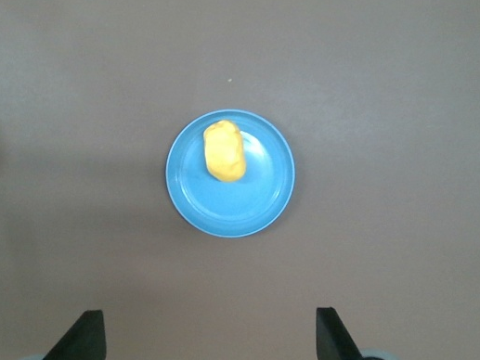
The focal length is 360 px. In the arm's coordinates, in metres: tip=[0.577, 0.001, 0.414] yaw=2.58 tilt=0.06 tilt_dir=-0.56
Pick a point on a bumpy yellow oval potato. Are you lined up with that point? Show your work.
Bumpy yellow oval potato: pixel (225, 150)
Going straight down, the gripper lands at: (241, 192)
Gap right in the image: about -0.022 m
Gap up in the image: about 0.067 m
Image right, in the arm's axes = (cos(yaw), sin(yaw)) = (cos(2.58), sin(2.58)) = (-0.846, 0.533)
Image up, in the arm's axes = (-sin(yaw), cos(yaw)) = (-0.533, -0.846)
Move = gap right * image right + gap up * image up = -0.022 * (-0.846, 0.533) + 0.067 * (-0.533, -0.846) = (-0.017, -0.068) m
Target = tip + move = (0.577, 0.001) + (-0.017, -0.068) = (0.560, -0.067) m
Length of the move = sqrt((-0.017)^2 + (-0.068)^2) = 0.070 m
Lined up (within 0.02 m)? 0.070 >= 0.02, so no
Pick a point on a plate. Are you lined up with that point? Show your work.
Plate: pixel (239, 208)
Going straight down, the gripper lands at: (241, 192)
Gap right in the image: about -0.004 m
Gap up in the image: about -0.025 m
Image right, in the arm's axes = (cos(yaw), sin(yaw)) = (cos(2.58), sin(2.58)) = (-0.846, 0.533)
Image up, in the arm's axes = (-sin(yaw), cos(yaw)) = (-0.533, -0.846)
Move = gap right * image right + gap up * image up = -0.004 * (-0.846, 0.533) + (-0.025) * (-0.533, -0.846) = (0.017, 0.019) m
Target = tip + move = (0.577, 0.001) + (0.017, 0.019) = (0.594, 0.020) m
Length of the move = sqrt(0.017^2 + 0.019^2) = 0.025 m
Lined up (within 0.02 m)? 0.025 >= 0.02, so no
